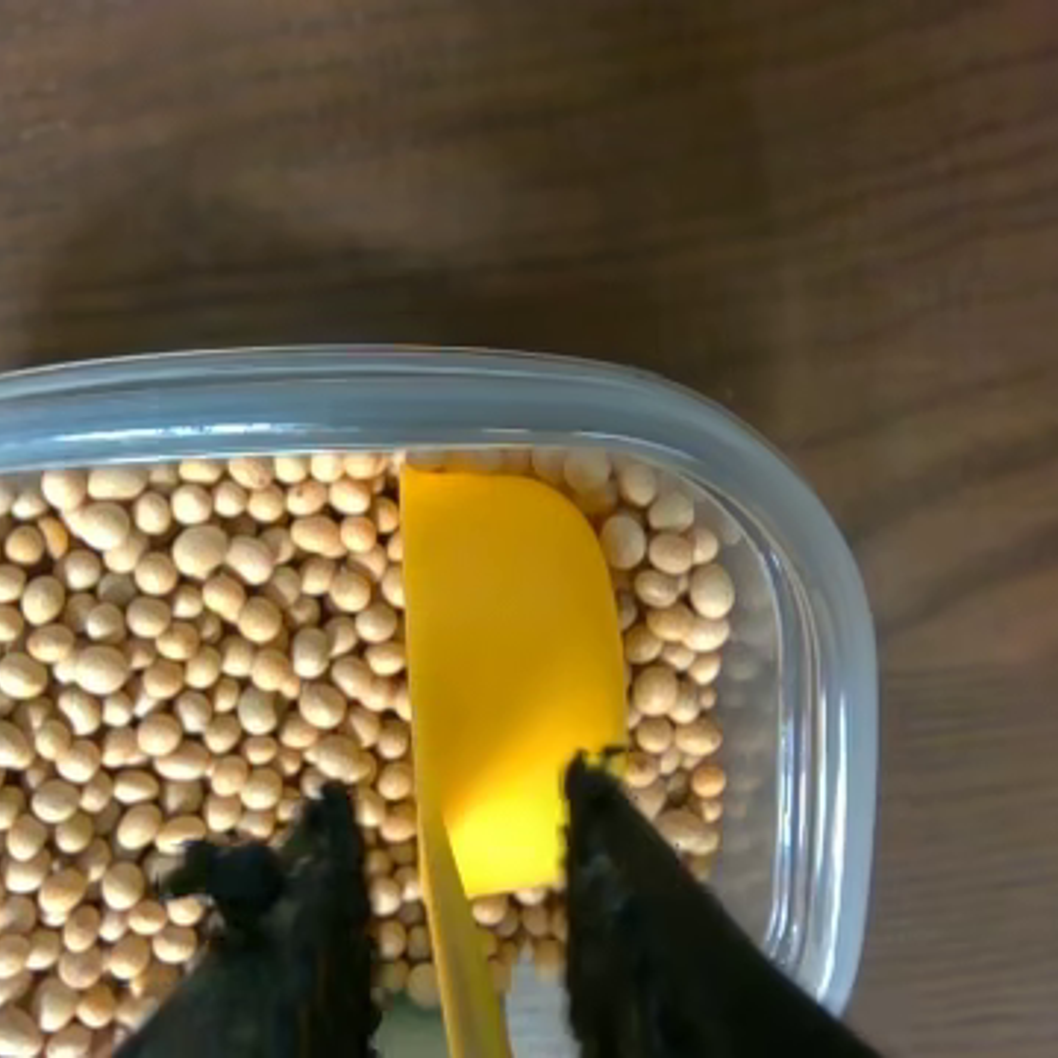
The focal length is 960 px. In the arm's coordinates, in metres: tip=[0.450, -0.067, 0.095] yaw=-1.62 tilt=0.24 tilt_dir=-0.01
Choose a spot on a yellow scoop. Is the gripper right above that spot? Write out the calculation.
Yellow scoop: at (515, 648)
Where the gripper would land: (434, 730)
Gap right in the picture ~ 0.011 m
Gap up in the picture ~ 0.012 m
Picture right, in the arm's axes = (cos(yaw), sin(yaw)) = (cos(-1.62), sin(-1.62)) = (-0.049, -0.999)
Picture up, in the arm's axes = (-sin(yaw), cos(yaw)) = (0.999, -0.049)
Move = gap right * picture right + gap up * picture up = 0.011 * (-0.049, -0.999) + 0.012 * (0.999, -0.049) = (0.011, -0.012) m
Target = tip + move = (0.450, -0.067) + (0.011, -0.012) = (0.461, -0.079) m
Distance to move = sqrt(0.011**2 + (-0.012)**2) = 0.016 m
Lined up (within 0.02 m)? 0.016 < 0.02, so yes
